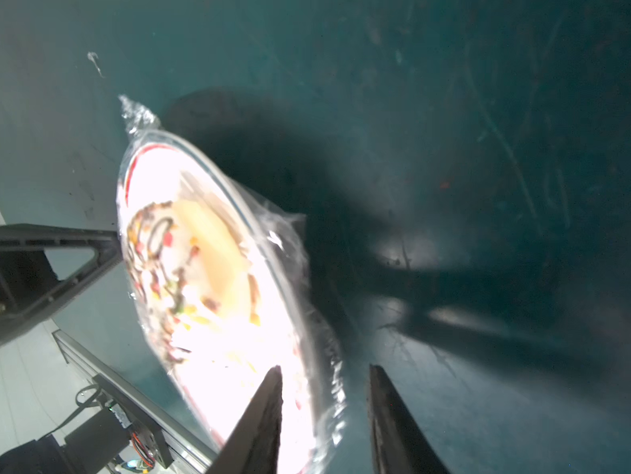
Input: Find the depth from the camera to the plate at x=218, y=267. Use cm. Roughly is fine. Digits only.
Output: 11
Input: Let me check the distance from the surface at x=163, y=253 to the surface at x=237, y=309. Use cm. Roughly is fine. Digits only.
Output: 5
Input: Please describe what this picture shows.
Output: A pale plate with a red line near its rim and colorful contents, covered in transparent film, is seen above a scratched dark green surface, with black gripper fingers at the bottom edge and a black angular part at the left.
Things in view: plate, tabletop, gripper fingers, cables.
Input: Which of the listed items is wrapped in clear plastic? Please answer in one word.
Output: Plate
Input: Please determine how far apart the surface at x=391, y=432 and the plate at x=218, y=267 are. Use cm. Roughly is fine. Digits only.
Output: 8
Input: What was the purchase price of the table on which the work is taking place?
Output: The photo cannot tell.
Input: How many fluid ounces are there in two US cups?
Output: 16 US fluid ounces
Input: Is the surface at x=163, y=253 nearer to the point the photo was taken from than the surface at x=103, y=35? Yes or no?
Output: yes
